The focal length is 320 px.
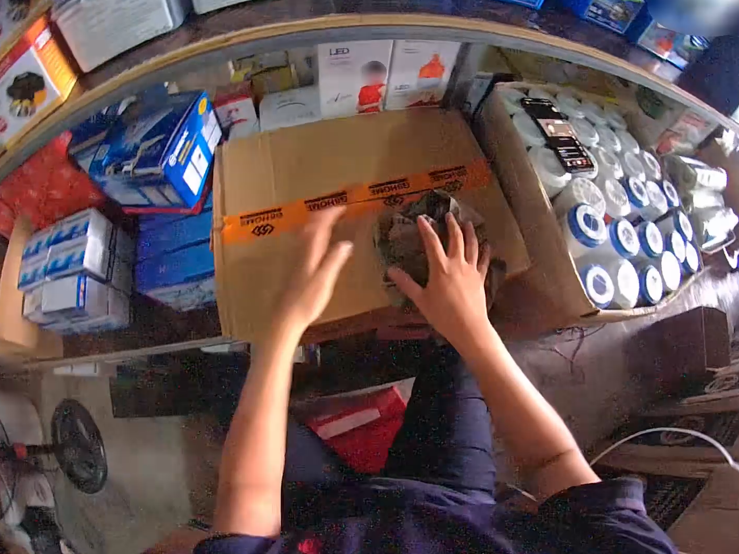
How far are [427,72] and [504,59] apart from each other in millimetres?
179

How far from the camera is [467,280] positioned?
1.093ft

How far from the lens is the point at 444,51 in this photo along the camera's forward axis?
0.39 metres

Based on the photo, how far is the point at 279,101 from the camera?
501 millimetres

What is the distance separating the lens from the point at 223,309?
37.7 centimetres

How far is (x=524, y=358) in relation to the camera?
3.384ft

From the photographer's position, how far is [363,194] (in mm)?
467

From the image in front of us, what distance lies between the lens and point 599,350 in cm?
104.2

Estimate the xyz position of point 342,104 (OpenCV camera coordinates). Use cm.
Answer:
(-4.7, -27.7, 46.1)

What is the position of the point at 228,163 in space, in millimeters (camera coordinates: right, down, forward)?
(-228, -181, 455)

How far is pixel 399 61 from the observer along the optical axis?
1.304ft

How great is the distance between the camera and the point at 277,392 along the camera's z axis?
0.31m

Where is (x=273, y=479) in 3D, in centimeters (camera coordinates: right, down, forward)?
(-11.1, 22.6, 29.7)
